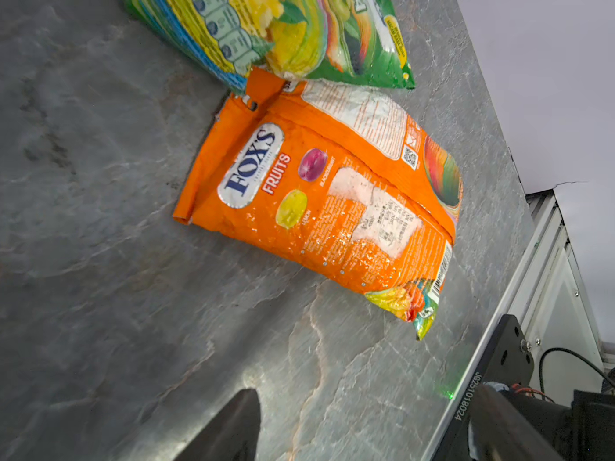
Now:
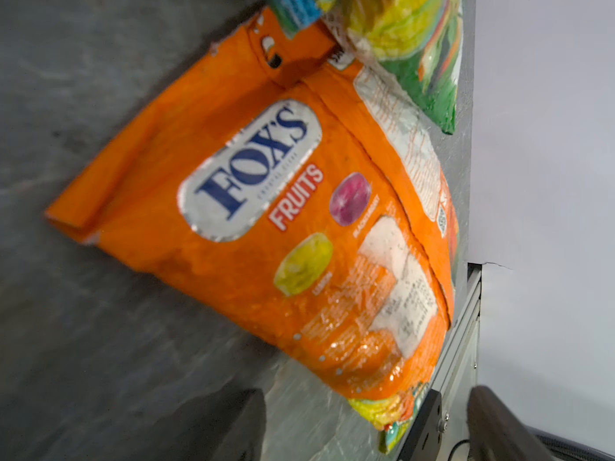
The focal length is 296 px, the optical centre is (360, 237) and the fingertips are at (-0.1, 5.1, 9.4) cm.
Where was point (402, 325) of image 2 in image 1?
[381, 235]
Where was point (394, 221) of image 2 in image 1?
[352, 169]
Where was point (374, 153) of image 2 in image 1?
[324, 132]
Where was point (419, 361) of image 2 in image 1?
[413, 261]
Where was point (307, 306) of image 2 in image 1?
[301, 232]
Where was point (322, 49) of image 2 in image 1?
[279, 85]
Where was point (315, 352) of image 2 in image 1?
[318, 260]
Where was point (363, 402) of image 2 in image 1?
[373, 294]
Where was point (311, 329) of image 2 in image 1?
[309, 245]
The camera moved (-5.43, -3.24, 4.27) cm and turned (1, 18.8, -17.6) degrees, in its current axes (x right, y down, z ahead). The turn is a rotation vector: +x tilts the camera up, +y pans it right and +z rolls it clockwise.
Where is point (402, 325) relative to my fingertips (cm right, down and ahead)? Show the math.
Same point in image 1: (381, 235)
Lens distortion: small
Without the rotation = (381, 235) rotated by (-1, -18.8, 17.6) degrees = (282, 232)
Disparity in x = 282 - 402 = -120 px
Pixels from centre = 282 - 360 = -78 px
Depth = (focal length * move right - pixels from centre * move ahead) / disparity = (296 * (-5.43) - (-78) * 4.27) / (-120) = (-1607.28 - (-333.06)) / (-120) = -1274.22 / (-120) = 10.6 cm
Right of the camera: about 1.5 cm
Down from the camera: about 3.0 cm
Offset = (right, down, depth) - fingertips = (1.5, 3.0, 10.6) - (-0.1, 5.1, 9.4) = (1.6, -2.1, 1.2) cm
Would the fingertips close on that exact spot? no
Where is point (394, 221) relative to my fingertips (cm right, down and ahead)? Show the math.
Same point in image 1: (352, 169)
Lens distortion: small
Without the rotation = (352, 169) rotated by (-1, -18.8, 17.6) degrees = (274, 156)
Disparity in x = 274 - 394 = -120 px
Pixels from centre = 274 - 360 = -86 px
Depth = (focal length * move right - pixels from centre * move ahead) / disparity = (296 * (-5.43) - (-86) * 4.27) / (-120) = (-1607.28 - (-367.22)) / (-120) = -1240.06 / (-120) = 10.3 cm
Right of the camera = (x - centre x) * depth / focal length = (394 - 360) * 10.3 / 296 = 1.2 cm
Down from the camera = (y - centre y) * depth / focal length = (221 - 237) * 10.3 / 296 = -0.6 cm
Offset = (right, down, depth) - fingertips = (1.2, -0.6, 10.3) - (-0.1, 5.1, 9.4) = (1.3, -5.7, 0.9) cm
Would the fingertips close on that exact spot? no
